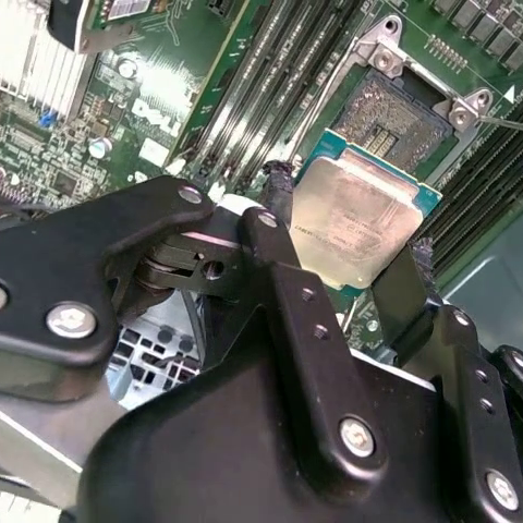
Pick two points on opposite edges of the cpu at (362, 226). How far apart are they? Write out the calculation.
Physical size ≈ 4.2 cm
Edges: (295, 186), (399, 249)
Apparent size = sqrt((399 - 295)^2 + (249 - 186)^2) = 122 px
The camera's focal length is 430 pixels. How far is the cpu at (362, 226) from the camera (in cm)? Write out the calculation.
Depth = focal length * physical size / apparent size = 430 * 4.2 / 122 = 14.8 cm
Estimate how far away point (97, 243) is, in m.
0.076
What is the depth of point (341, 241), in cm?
14.7
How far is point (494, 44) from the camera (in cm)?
18.6
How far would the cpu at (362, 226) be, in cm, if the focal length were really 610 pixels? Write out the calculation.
Depth = focal length * physical size / apparent size = 610 * 4.2 / 122 = 21.0 cm
